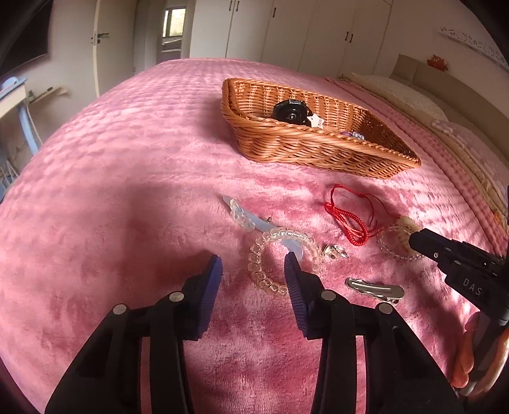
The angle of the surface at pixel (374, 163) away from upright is 34 deg.
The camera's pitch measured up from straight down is 43 deg.
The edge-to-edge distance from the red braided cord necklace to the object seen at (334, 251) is 13 mm.
